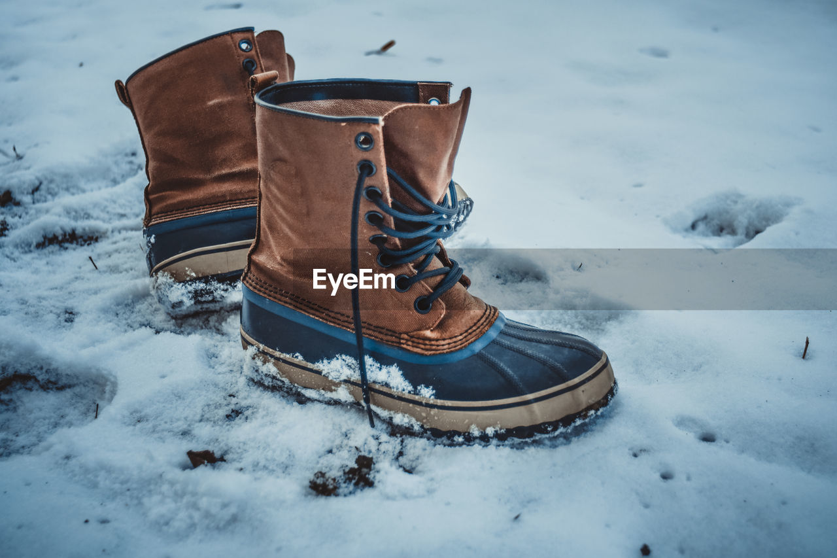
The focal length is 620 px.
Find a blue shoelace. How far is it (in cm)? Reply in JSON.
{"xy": [412, 251], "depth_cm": 49.0}
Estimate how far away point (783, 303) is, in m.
0.652
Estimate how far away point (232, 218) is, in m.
0.648
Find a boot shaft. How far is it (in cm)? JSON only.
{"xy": [341, 215], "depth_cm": 47.4}
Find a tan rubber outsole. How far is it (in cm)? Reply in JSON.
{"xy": [465, 412], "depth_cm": 49.2}
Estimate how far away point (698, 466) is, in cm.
46.2
